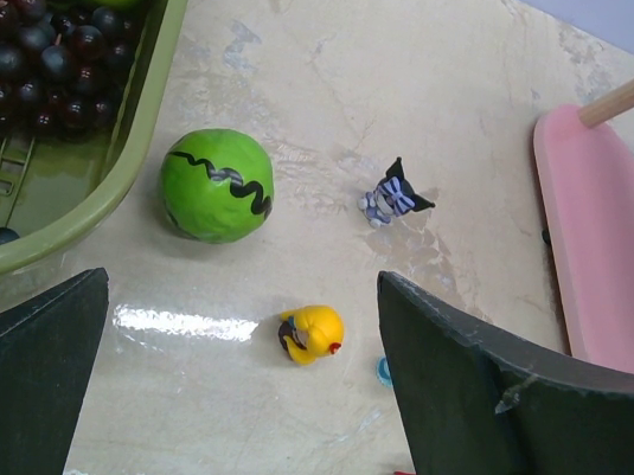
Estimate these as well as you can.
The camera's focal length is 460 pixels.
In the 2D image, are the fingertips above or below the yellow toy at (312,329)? above
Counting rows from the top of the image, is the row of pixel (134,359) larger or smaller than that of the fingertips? larger
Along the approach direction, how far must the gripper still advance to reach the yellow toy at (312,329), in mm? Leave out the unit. 62
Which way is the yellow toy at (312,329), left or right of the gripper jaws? right
